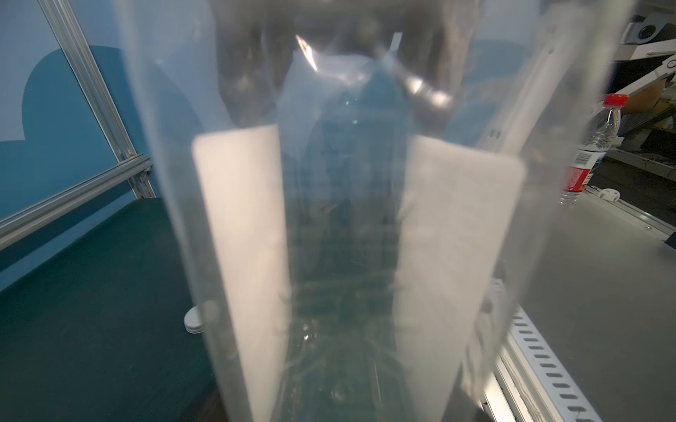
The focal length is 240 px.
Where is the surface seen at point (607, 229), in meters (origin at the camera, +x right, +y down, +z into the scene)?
(0.604, 0.001, 0.522)

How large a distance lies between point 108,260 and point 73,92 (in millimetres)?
352

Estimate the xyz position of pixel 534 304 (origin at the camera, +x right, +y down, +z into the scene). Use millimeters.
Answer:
(306, 108, 361)

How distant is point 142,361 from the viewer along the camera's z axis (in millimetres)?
286

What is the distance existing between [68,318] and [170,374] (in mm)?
195

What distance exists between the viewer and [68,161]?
1.594ft

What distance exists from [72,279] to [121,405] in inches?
10.52

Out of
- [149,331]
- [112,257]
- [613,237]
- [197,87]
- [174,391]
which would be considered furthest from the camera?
[613,237]

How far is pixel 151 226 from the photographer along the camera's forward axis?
51.2cm

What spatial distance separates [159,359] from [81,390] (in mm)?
76

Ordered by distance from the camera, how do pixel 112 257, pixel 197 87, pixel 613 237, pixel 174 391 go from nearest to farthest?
pixel 197 87
pixel 174 391
pixel 112 257
pixel 613 237

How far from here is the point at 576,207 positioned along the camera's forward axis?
1.957 ft

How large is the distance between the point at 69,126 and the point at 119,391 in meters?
0.527

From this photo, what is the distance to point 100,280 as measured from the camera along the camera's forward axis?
1.268 feet

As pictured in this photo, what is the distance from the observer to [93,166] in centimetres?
53.3

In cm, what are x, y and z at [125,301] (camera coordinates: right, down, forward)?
(-31.3, 10.1, 35.5)

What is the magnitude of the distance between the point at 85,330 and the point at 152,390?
150 millimetres

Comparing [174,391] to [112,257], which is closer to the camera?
[174,391]

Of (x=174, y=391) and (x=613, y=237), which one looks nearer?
(x=174, y=391)

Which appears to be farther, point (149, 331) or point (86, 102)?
point (86, 102)

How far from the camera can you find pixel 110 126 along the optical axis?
55.5 centimetres

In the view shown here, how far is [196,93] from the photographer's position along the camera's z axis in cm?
10.5

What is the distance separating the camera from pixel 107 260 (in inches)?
16.77
